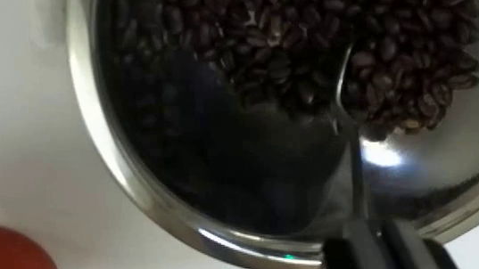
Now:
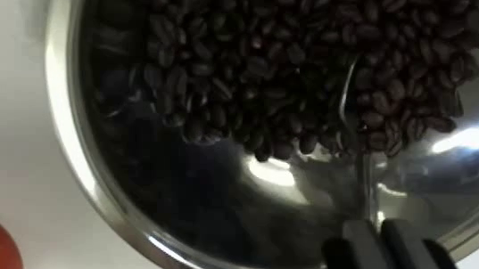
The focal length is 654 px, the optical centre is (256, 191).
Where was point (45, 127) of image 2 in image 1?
[68, 135]
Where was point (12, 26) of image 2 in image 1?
[23, 35]
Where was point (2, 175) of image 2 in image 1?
[29, 189]
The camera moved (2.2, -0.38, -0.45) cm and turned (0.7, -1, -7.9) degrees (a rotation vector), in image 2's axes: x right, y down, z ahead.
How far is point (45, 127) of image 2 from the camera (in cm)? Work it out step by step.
Match in image 1: (68, 135)
Lens distortion: small
Corrected for the turn = (68, 135) rotated by (-0.7, 1, 7.9) degrees = (89, 119)
Parallax in x = 89 - 45 = 44 px
Pixels from centre = 89 - 256 = -167 px
Depth = (focal length * move right - pixels from centre * move ahead) / parallax = (654 * 2.2 - (-167) * (-0.45)) / 44 = (1438.8 - 75.15) / 44 = 1363.65 / 44 = 31.0 cm
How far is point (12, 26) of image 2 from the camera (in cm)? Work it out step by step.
Match in image 1: (23, 35)
Lens distortion: small
Corrected for the turn = (23, 35) rotated by (-0.7, 1, 7.9) degrees = (59, 15)
Parallax in x = 59 - 12 = 47 px
Pixels from centre = 59 - 256 = -197 px
Depth = (focal length * move right - pixels from centre * move ahead) / parallax = (654 * 2.2 - (-197) * (-0.45)) / 47 = (1438.8 - 88.65) / 47 = 1350.15 / 47 = 28.7 cm
